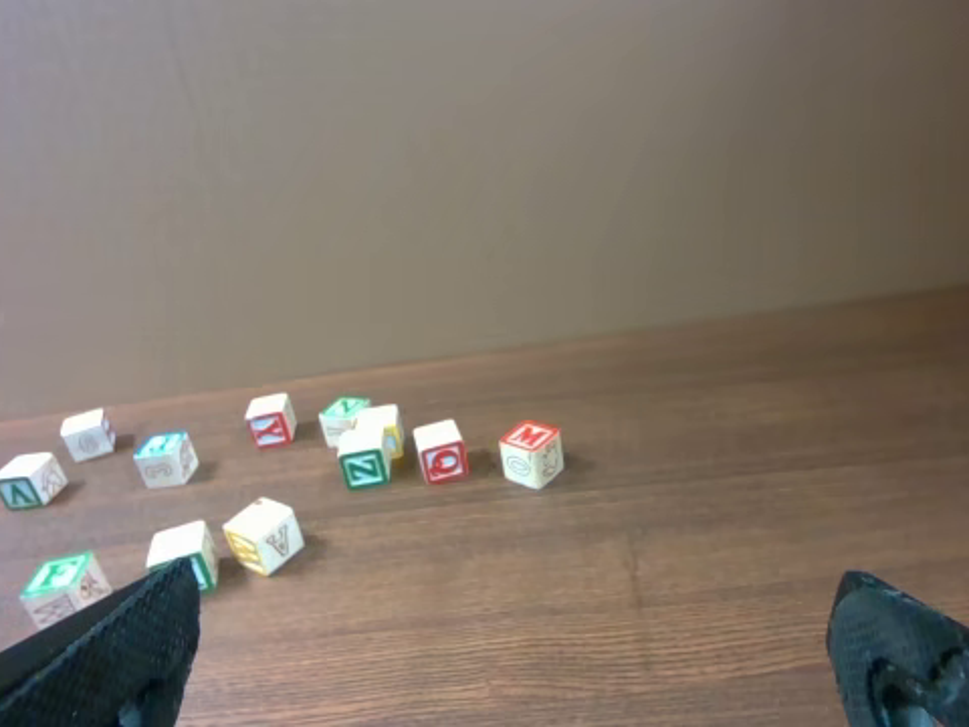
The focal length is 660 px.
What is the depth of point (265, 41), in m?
0.520
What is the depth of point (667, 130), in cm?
56.4
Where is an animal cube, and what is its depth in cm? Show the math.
Position in the image: (263, 532)
Opposite edges: (236, 558), (293, 513)
Size in pixels = √((293 − 236)² + (558 − 513)²) = 73 px
Real size ≈ 4.3 cm
Depth = focal length × real size / size in pixels = 660 × 4.3 / 73 = 38.9 cm
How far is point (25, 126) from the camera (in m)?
0.538
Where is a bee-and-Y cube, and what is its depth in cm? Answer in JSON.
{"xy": [69, 584], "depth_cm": 35.9}
